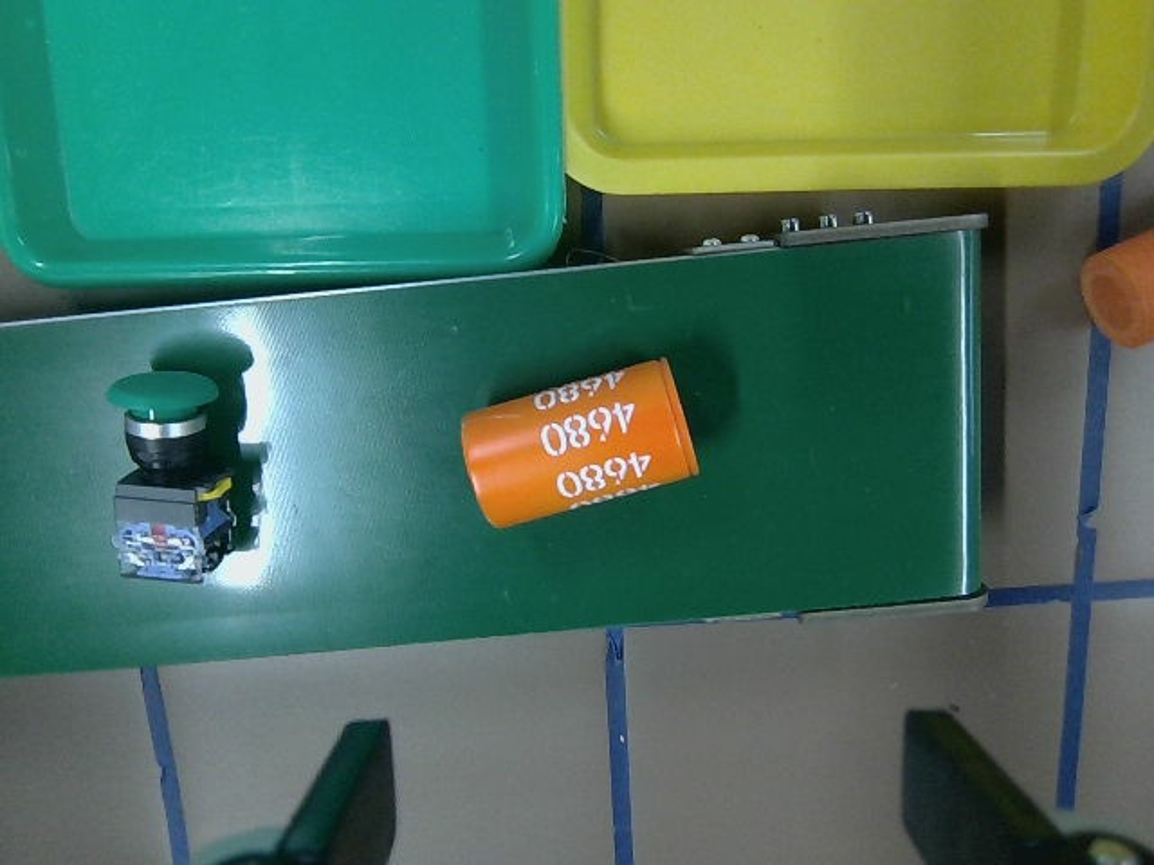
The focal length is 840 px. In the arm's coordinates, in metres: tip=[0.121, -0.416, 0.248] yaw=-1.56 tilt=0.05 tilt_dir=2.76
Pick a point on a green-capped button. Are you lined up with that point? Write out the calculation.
Green-capped button: at (166, 397)
Going straight down, the gripper lands at: (618, 505)
Error right in the image ≈ -0.170 m
Error up in the image ≈ 0.050 m
Image right, in the arm's axes = (cos(yaw), sin(yaw)) = (cos(-1.56), sin(-1.56)) = (0.011, -1.000)
Image up, in the arm's axes = (-sin(yaw), cos(yaw)) = (1.000, 0.011)
Move = error right × image right + error up × image up = -0.170 × (0.011, -1.000) + 0.050 × (1.000, 0.011) = (0.048, 0.171) m
Target = tip + move = (0.121, -0.416) + (0.048, 0.171) = (0.169, -0.245) m
Distance to move = √(0.048² + 0.171²) = 0.178 m
Lined up (within 0.02 m)? 0.178 ≥ 0.02, so no
